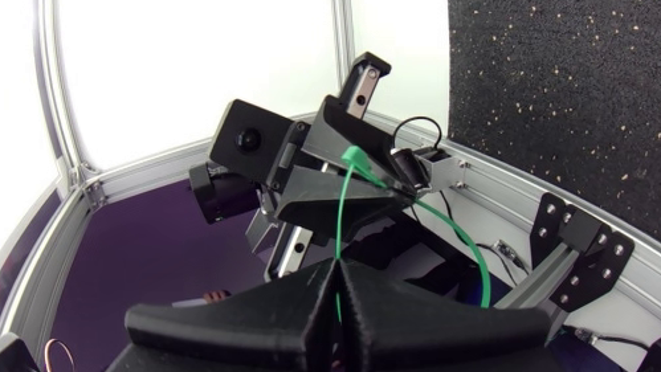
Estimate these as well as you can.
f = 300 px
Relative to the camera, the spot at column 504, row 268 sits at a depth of 477 mm.
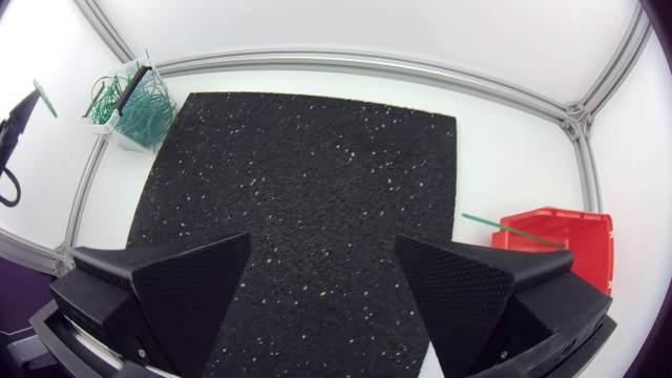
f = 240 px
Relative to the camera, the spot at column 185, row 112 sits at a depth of 481 mm.
